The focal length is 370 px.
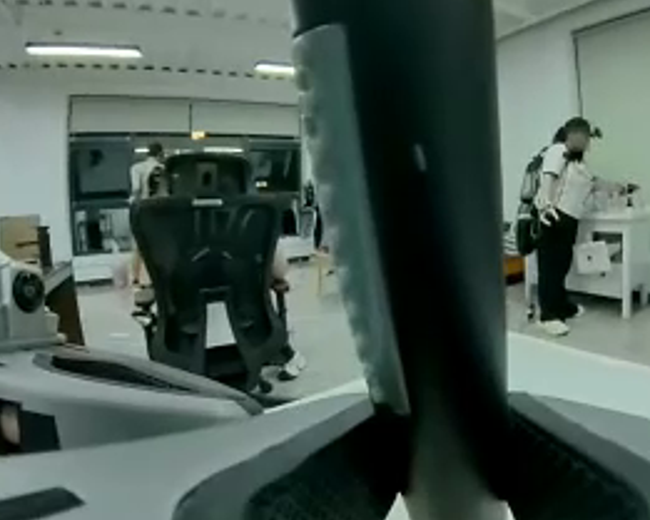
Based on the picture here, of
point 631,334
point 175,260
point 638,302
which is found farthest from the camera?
point 638,302

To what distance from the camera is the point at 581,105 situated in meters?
2.778

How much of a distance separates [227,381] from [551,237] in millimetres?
2153

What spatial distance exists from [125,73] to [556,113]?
5557 mm

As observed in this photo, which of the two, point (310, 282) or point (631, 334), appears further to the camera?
point (310, 282)

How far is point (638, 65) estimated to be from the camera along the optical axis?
2177 millimetres

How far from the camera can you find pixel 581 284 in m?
2.486

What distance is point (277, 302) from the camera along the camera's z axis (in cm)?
185.7

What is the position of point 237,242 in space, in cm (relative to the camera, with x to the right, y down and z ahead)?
(-31.1, -5.9, 140.0)

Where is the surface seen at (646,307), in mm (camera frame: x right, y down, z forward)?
(2495, 473, 2295)

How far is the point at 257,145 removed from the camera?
5.537m

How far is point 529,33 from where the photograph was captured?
3091mm

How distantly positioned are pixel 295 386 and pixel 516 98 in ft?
11.357

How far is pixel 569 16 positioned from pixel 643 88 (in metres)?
1.100

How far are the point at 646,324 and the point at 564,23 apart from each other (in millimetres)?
2938

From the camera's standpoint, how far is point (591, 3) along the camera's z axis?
2378 millimetres

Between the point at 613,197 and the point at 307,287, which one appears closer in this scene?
the point at 613,197

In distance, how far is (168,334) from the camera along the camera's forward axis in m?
1.445

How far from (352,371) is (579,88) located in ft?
10.514

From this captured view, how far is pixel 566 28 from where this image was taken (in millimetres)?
2684

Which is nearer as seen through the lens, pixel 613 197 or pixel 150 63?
pixel 613 197

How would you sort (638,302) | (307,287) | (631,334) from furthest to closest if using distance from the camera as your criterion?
(307,287) > (638,302) > (631,334)

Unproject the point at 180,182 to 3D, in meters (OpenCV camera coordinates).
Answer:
(-0.502, -0.251, 1.318)
